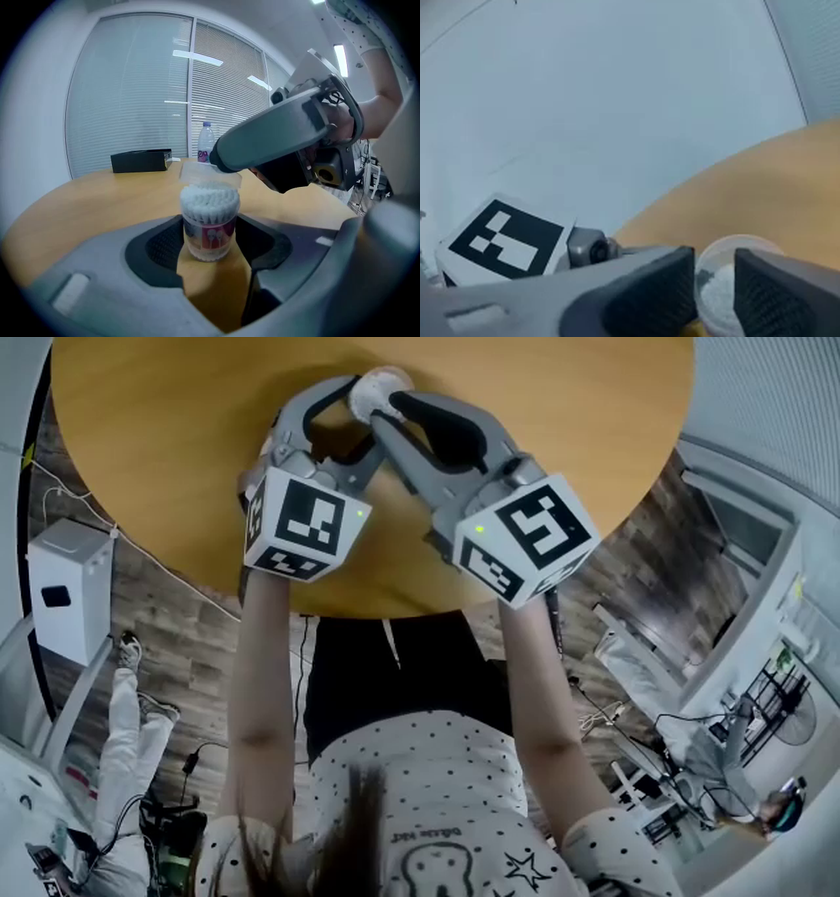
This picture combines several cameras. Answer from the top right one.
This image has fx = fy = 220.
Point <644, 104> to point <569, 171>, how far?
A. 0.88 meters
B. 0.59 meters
B

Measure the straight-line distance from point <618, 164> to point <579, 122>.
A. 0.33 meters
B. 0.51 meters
A

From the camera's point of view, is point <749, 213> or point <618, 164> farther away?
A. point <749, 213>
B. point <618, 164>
B

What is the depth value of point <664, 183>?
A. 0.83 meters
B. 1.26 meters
B

